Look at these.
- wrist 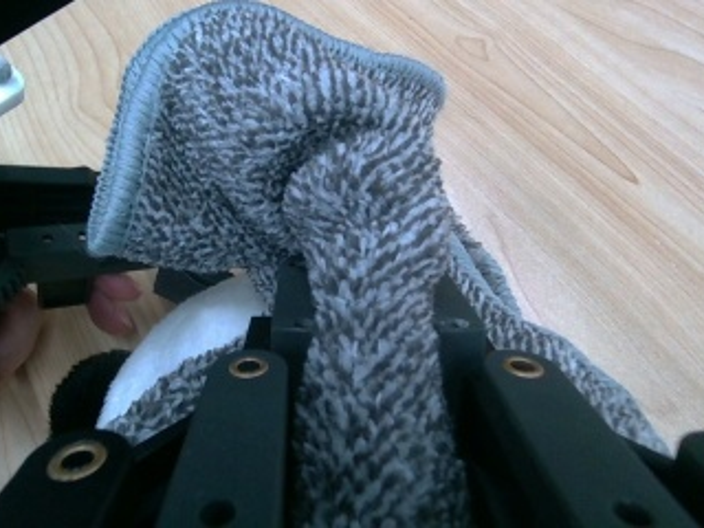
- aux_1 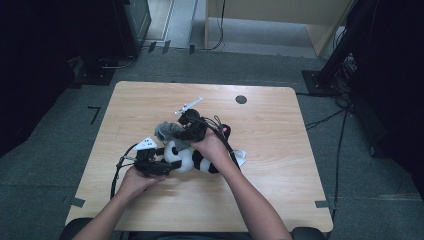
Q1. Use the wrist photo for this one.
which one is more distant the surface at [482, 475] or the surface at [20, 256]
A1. The surface at [20, 256], by depth.

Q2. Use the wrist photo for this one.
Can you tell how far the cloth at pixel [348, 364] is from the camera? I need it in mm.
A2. Maybe 74 mm.

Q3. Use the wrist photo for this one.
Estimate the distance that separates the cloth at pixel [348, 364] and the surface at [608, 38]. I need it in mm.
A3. Straight line: 243 mm.

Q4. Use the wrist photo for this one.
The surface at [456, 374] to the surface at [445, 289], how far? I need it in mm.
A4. About 17 mm.

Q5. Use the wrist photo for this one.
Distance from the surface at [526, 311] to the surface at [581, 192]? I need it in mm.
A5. About 60 mm, straight-line.

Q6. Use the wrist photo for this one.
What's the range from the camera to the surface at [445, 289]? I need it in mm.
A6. I'd estimate 89 mm.

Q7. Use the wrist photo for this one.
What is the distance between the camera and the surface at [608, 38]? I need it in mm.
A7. Estimated at 240 mm.

